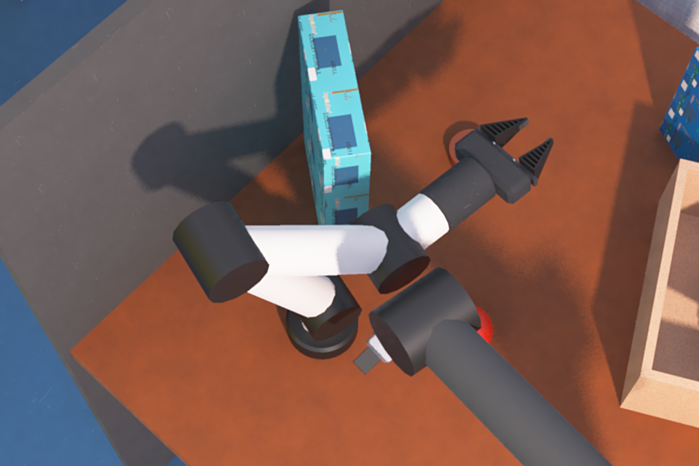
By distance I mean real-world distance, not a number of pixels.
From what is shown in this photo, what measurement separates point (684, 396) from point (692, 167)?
0.969ft

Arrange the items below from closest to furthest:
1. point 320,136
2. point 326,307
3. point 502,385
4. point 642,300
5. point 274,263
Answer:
point 502,385 < point 274,263 < point 320,136 < point 326,307 < point 642,300

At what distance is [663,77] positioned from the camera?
1809 mm

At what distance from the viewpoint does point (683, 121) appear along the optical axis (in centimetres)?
169.5

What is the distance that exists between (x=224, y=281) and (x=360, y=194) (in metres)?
0.294

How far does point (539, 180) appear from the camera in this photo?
5.700 feet

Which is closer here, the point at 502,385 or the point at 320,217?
the point at 502,385

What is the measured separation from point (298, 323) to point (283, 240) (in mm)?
315

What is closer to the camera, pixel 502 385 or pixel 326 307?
pixel 502 385

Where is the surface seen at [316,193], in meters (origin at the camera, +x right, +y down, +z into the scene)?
(-0.043, -0.051, 1.650)

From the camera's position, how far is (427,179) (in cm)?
173.7

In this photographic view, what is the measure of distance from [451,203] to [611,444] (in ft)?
1.278

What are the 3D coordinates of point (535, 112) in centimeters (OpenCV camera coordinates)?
(26.0, -16.8, 178.3)

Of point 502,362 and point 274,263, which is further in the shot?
point 274,263

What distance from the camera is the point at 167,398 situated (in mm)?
1603

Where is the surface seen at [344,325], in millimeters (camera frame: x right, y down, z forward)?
(-7, 113, 1563)

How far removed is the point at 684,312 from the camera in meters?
1.653

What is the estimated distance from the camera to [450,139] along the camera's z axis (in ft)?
5.786

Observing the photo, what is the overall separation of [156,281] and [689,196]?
0.706 m

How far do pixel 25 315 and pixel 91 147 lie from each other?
1143 mm

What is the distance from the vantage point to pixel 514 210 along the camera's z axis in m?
1.717

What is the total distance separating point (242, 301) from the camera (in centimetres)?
165.9

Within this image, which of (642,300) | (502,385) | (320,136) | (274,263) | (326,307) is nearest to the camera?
(502,385)
